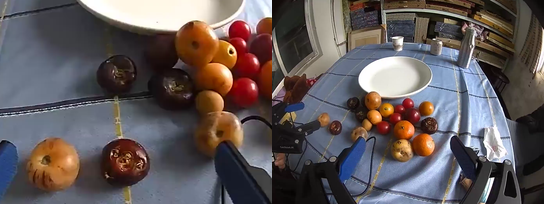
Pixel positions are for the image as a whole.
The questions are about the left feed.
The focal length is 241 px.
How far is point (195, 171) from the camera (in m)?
0.197
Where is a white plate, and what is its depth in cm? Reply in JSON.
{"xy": [228, 3], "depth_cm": 30.4}
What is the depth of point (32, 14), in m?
0.333
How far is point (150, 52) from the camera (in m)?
0.247
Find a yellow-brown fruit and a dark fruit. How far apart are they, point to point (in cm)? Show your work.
Yellow-brown fruit: pixel (53, 164), depth: about 17.8 cm
Dark fruit: pixel (125, 161), depth: about 18.7 cm
Gap across the image: about 5.7 cm
Depth gap = 18.7 - 17.8 = 0.9 cm
Distance = sqrt(gap across the image^2 + depth gap^2) = sqrt(5.7^2 + 0.9^2) = 5.8 cm
